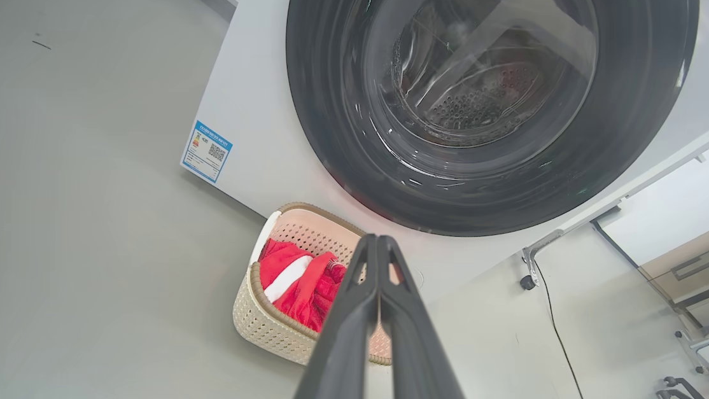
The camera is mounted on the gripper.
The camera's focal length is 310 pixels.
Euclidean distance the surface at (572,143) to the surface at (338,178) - 31.8 centimeters
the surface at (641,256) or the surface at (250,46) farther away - the surface at (641,256)
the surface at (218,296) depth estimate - 48.5 centimeters
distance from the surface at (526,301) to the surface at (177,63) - 132.5 centimeters
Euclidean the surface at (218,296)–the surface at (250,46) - 36.4 centimeters
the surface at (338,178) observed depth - 46.6 centimeters
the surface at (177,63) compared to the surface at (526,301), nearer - the surface at (177,63)
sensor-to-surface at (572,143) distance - 38.2 centimeters
